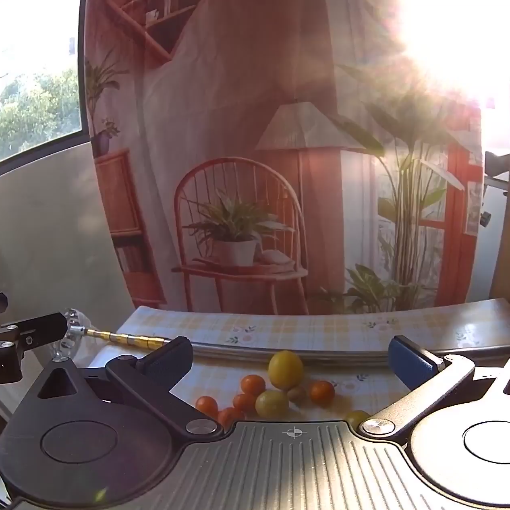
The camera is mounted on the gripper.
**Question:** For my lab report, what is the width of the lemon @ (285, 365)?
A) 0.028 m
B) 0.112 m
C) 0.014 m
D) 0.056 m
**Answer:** D) 0.056 m

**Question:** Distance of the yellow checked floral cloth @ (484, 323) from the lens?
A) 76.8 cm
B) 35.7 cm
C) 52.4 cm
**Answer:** C) 52.4 cm

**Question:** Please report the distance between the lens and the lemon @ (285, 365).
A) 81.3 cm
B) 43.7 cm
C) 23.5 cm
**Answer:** B) 43.7 cm

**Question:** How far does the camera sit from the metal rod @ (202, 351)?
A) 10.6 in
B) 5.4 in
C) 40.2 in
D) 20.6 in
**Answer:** D) 20.6 in

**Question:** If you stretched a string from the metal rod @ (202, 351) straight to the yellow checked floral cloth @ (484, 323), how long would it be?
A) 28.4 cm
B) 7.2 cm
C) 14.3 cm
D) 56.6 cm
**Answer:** D) 56.6 cm

